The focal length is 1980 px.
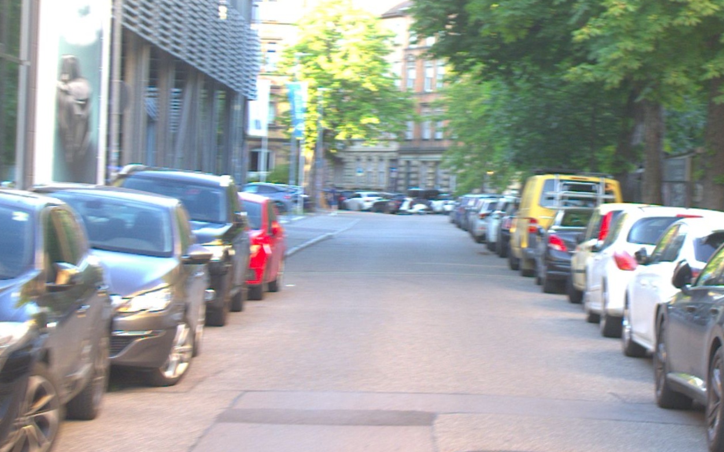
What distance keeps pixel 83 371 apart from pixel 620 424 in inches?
169

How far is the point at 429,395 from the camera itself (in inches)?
609

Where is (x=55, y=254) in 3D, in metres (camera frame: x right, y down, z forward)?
(-1.73, 0.16, 11.16)

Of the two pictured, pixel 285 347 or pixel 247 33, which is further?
pixel 247 33

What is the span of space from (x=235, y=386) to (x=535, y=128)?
4662 cm

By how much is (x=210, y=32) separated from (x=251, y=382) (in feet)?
110

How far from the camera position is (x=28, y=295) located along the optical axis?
34.3 ft

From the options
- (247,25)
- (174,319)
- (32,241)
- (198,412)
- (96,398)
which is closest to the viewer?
(32,241)

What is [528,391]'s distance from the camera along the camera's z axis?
53.0 feet

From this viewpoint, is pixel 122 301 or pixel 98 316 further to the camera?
pixel 122 301

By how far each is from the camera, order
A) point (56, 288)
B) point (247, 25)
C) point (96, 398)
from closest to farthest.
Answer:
point (56, 288)
point (96, 398)
point (247, 25)

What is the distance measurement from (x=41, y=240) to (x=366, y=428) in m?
2.86

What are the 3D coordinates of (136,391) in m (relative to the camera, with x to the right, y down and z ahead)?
(-1.76, 1.29, 15.50)

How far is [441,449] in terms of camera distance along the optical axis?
12025 mm

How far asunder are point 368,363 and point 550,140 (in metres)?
44.9

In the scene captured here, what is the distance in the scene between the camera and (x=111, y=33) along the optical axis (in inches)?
1276

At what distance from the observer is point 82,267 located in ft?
38.8

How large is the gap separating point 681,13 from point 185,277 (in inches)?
744

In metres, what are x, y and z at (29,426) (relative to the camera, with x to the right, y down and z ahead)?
(-1.71, 1.03, 10.18)

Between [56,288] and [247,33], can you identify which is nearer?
[56,288]

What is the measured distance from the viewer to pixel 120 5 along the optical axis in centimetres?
3345

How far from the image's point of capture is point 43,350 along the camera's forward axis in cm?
1017

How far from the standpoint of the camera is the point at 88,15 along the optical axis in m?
30.3
